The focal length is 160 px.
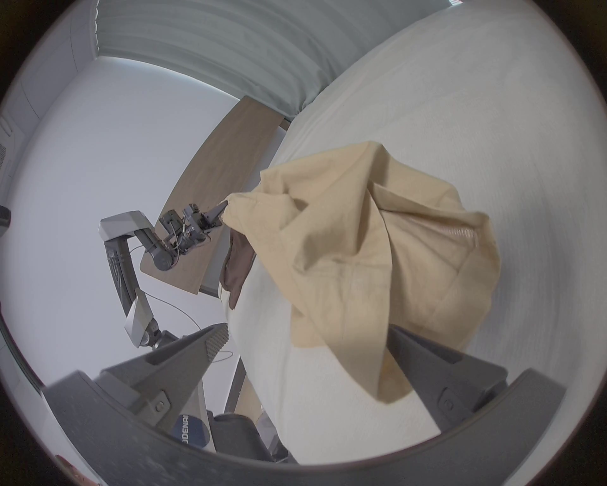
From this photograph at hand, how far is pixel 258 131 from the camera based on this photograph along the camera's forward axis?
1071mm

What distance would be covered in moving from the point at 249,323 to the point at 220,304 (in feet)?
2.38

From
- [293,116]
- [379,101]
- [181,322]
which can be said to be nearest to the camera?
[379,101]

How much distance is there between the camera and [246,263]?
490 mm

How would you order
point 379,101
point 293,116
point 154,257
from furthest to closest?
point 293,116 → point 154,257 → point 379,101

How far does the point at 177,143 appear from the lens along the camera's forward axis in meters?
0.85

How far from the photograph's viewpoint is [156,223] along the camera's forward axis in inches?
29.85

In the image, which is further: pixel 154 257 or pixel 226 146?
pixel 226 146

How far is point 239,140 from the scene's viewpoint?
39.51 inches

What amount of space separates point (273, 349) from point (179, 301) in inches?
36.31

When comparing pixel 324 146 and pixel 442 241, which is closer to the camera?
pixel 442 241

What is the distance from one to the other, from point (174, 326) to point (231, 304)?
0.71 metres

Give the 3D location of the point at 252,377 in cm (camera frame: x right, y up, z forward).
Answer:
(-9.6, -25.3, 24.8)

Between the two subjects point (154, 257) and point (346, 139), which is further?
point (154, 257)

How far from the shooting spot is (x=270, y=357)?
0.23m

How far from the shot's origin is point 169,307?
0.78m

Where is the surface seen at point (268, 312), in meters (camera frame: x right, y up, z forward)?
(-0.066, -0.131, 0.294)

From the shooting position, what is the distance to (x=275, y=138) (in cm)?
117.5

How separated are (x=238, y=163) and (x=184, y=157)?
1.261ft

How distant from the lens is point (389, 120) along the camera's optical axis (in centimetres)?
20.6

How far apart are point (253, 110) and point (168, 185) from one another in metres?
0.86

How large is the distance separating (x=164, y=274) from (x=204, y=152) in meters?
0.81

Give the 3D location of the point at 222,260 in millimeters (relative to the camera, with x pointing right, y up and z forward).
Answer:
(-499, -108, 952)
